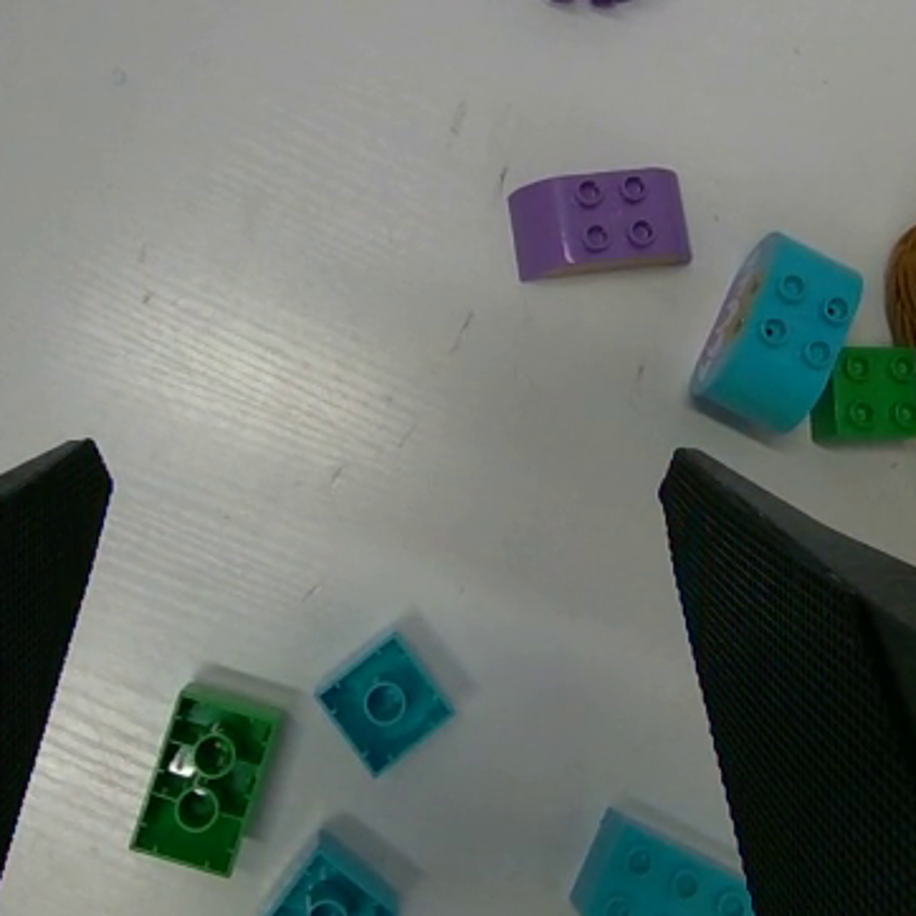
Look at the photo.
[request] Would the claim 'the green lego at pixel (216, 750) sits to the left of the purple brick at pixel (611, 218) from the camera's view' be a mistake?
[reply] no
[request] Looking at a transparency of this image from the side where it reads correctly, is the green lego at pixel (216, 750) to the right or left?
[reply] left
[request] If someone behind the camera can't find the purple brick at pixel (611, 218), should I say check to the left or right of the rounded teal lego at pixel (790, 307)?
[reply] left
